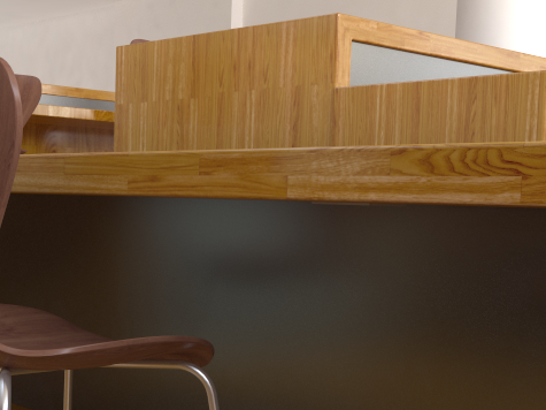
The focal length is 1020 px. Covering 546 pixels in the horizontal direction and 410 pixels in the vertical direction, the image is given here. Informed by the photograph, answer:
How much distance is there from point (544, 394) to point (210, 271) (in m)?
0.77

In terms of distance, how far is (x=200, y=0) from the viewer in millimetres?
8659

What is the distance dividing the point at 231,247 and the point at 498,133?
1.82ft

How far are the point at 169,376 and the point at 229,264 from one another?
1.02 ft

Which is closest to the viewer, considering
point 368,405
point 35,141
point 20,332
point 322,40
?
point 20,332

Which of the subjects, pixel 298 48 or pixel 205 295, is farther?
pixel 298 48

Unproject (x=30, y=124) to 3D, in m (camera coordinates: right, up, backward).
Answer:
(-1.18, 0.39, -4.94)

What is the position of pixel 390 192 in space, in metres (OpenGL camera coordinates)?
(0.10, 0.01, -0.90)

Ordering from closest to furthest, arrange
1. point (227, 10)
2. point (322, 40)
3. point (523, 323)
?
1. point (523, 323)
2. point (322, 40)
3. point (227, 10)

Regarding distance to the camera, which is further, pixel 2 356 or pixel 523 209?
pixel 523 209

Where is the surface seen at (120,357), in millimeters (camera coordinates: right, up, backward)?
(-167, -166, -1096)

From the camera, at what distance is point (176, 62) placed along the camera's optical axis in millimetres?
2557

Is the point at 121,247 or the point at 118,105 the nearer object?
the point at 121,247

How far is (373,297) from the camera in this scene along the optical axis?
1.82 meters

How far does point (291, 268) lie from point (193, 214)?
297 mm

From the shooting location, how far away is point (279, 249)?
198 cm

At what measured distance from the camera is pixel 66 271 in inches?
97.2

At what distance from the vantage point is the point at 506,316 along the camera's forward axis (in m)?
1.64

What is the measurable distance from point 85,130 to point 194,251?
3168 millimetres

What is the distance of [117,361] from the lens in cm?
111

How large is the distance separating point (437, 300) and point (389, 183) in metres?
0.87

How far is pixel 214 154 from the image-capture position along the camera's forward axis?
1052 millimetres

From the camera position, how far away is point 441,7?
7.17 meters
